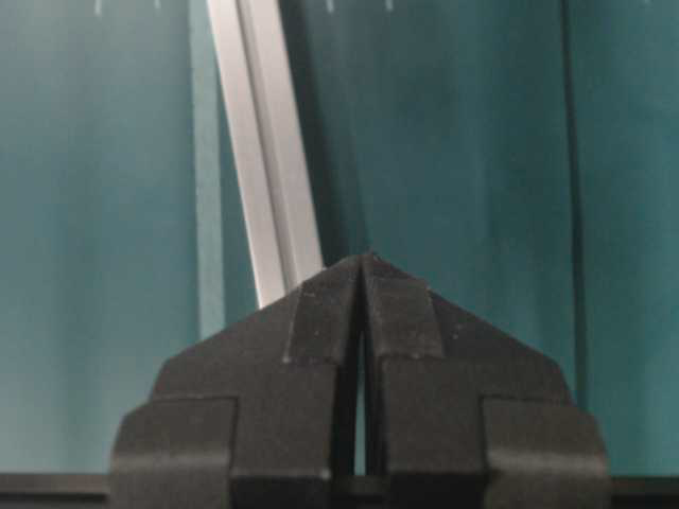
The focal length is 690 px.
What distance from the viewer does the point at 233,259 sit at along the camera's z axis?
34.5 cm

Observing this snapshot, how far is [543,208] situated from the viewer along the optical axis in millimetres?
351

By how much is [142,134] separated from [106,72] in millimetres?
34

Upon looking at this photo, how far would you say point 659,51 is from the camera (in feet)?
1.150

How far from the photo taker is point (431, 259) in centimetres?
34.9

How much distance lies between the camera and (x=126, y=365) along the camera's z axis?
34.2 cm

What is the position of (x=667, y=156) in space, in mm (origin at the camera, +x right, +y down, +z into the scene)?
(169, -55, 349)

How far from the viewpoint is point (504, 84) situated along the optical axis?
13.83 inches

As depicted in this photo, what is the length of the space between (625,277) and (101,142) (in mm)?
272

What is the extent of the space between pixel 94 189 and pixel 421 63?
0.175 m

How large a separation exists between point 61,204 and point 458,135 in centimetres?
20.1

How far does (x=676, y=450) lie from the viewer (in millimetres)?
354

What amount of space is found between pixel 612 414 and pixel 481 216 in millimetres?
121

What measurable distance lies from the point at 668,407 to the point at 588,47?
189mm

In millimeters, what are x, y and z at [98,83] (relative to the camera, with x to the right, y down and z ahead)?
(-117, -89, 339)

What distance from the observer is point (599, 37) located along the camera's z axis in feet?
1.152

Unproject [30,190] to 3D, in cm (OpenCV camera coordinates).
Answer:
(-14.9, -3.6, 33.6)

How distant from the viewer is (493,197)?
0.352m
